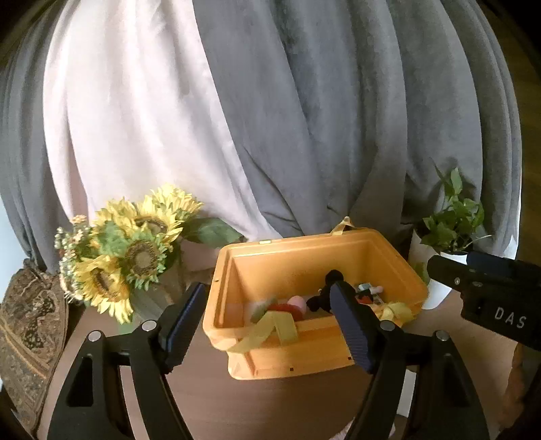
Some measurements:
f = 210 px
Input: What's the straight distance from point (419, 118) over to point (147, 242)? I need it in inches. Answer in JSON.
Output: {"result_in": 20.3}
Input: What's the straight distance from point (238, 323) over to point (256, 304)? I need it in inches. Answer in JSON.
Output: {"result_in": 3.4}
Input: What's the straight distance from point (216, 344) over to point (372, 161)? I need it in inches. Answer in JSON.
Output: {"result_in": 14.2}
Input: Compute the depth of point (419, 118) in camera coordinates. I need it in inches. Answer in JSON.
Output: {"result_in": 11.4}
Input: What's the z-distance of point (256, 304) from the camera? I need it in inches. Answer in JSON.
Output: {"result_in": 15.7}
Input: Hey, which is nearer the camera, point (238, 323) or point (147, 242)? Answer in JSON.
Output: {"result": "point (147, 242)"}
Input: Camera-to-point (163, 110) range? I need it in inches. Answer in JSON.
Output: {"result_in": 10.9}
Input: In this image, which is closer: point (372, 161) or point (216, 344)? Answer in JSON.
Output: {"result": "point (216, 344)"}
